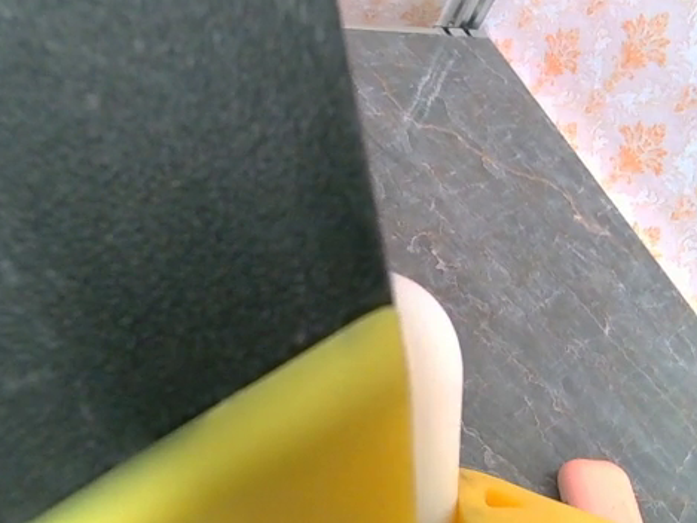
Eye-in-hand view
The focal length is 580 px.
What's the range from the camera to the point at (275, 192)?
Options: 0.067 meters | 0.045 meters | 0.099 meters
0.045 meters
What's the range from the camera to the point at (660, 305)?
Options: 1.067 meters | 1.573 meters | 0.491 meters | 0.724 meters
0.491 meters
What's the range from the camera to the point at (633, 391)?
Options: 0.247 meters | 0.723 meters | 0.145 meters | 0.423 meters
0.423 meters
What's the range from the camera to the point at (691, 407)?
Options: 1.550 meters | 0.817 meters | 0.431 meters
0.431 meters
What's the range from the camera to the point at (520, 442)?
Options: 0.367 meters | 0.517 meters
0.367 meters
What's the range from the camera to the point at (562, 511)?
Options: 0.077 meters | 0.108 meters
0.077 meters
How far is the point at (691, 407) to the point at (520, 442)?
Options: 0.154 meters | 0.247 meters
0.154 meters
